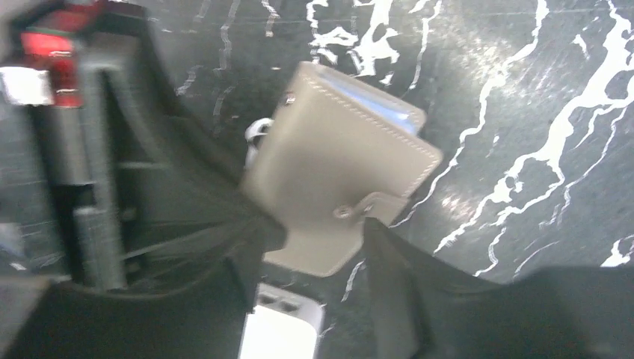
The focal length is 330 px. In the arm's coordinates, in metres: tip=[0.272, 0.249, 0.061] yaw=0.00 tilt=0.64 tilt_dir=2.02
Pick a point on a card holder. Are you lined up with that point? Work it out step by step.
Card holder: pixel (344, 162)
Where the gripper would land if lowered straight down: (325, 208)
Gap right in the picture ≈ 0.010 m
Gap up in the picture ≈ 0.025 m
Picture right, in the arm's axes = (cos(yaw), sin(yaw)) = (cos(0.00), sin(0.00)) = (1.000, 0.000)
Picture up, in the arm's axes = (-sin(yaw), cos(yaw)) = (0.000, 1.000)
Move = gap right × picture right + gap up × picture up = 0.010 × (1.000, 0.000) + 0.025 × (0.000, 1.000) = (0.010, 0.025) m
Goal = tip + move = (0.272, 0.249) + (0.010, 0.025) = (0.282, 0.274) m
Length of the move = √(0.010² + 0.025²) = 0.027 m
Lined up (within 0.02 m)? 0.027 ≥ 0.02, so no
